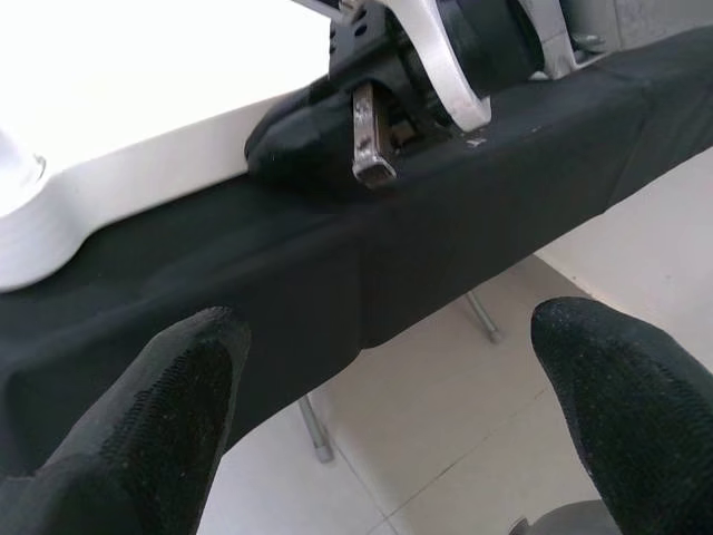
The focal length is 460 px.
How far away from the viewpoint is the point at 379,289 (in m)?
0.258

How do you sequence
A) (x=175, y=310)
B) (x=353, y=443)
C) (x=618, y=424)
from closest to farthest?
(x=618, y=424)
(x=175, y=310)
(x=353, y=443)

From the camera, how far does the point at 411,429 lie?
86.2cm

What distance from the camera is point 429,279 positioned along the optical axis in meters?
0.282

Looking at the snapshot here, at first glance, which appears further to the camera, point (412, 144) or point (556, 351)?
point (412, 144)

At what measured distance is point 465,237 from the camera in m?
0.283

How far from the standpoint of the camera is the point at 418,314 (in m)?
0.296

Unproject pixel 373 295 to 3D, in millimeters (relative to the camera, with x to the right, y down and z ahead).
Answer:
(8, 16, 258)

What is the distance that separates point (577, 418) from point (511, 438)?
0.863 m

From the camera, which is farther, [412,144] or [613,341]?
[412,144]

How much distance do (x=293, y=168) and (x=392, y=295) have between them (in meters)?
0.095

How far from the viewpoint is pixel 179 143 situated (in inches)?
8.90

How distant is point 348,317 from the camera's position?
0.830ft

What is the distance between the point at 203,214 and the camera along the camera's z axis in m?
0.224

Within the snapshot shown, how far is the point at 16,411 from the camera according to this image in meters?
0.169

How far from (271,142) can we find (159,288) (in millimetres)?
87

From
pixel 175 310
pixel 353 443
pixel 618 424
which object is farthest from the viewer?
pixel 353 443

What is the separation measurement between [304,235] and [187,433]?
0.494 feet

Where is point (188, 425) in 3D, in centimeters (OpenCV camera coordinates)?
(-2.7, 2.5, 7.1)

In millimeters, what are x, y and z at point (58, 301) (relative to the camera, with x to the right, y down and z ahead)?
(-127, 14, 189)

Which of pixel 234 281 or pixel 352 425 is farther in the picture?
pixel 352 425

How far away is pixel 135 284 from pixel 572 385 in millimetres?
176
